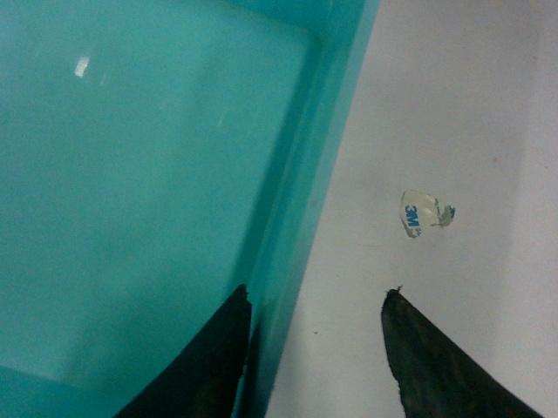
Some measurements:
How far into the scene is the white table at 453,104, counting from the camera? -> 8 inches
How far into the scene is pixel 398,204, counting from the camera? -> 7 inches
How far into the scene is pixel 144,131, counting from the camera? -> 7 inches
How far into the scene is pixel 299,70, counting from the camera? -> 7 inches
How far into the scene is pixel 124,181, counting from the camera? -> 7 inches
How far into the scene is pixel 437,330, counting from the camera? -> 3 inches
